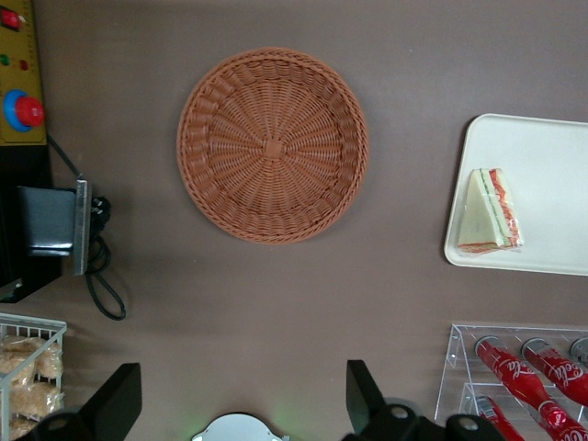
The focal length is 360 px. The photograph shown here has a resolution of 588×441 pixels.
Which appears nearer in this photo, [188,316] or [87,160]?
[87,160]

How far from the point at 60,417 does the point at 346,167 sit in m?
0.518

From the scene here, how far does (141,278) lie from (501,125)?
0.680 metres

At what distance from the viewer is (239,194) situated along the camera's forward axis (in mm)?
601

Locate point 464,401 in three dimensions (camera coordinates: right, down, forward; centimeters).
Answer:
(33.7, 35.4, 71.0)

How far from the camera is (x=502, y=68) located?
1.878 feet

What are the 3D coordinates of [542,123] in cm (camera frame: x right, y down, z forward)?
(41.1, -17.0, 59.1)

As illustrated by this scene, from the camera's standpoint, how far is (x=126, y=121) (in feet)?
1.911

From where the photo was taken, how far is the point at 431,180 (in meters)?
0.614

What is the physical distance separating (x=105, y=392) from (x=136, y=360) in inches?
25.89

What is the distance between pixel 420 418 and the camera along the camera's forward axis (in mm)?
101

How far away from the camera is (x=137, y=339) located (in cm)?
67.7

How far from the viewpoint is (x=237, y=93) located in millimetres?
562

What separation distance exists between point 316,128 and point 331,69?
3.66 inches

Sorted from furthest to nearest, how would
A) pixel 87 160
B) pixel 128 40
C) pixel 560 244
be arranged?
1. pixel 560 244
2. pixel 87 160
3. pixel 128 40

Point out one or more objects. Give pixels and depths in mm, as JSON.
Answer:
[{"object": "sandwich", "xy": [492, 210], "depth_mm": 565}, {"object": "tray", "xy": [551, 152], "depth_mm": 603}]

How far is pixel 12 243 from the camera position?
512 millimetres

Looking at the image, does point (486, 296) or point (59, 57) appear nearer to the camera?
point (59, 57)
